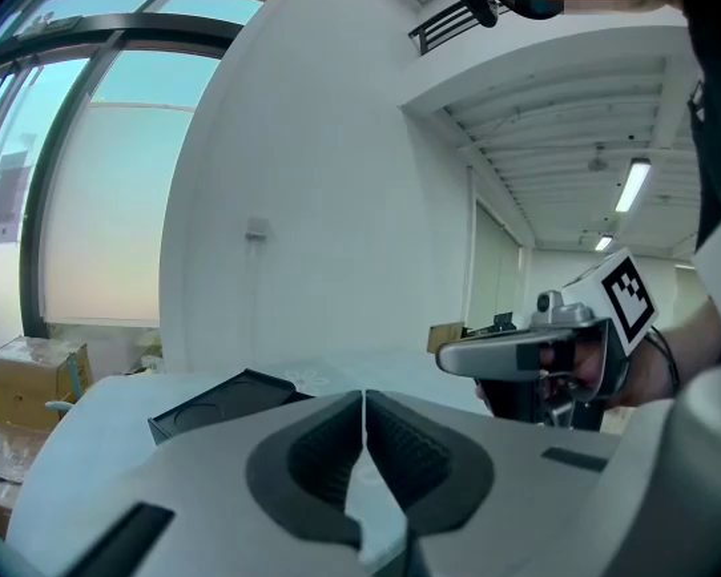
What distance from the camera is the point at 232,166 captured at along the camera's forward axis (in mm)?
672

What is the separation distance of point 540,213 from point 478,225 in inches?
67.63

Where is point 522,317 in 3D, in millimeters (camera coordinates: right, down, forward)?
(3723, 642, 3844)

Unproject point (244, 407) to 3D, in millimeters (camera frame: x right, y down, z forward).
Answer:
(-206, 208, 293)

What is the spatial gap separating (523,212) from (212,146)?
4250 mm

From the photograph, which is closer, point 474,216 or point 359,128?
point 359,128

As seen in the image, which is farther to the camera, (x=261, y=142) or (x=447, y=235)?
(x=447, y=235)

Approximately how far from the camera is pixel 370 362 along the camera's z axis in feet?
2.343

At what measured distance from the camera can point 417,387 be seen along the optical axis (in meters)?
0.540

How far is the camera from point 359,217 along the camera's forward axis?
1074 millimetres

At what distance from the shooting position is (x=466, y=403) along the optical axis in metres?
0.452

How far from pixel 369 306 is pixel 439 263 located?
0.803m

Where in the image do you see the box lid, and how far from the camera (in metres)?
(226,402), 0.296 metres

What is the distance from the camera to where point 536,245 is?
12.574 ft

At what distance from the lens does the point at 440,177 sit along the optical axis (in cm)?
153.6

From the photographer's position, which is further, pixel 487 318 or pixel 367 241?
pixel 487 318

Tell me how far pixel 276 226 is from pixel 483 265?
2.751 m

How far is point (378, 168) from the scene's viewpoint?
112.2cm
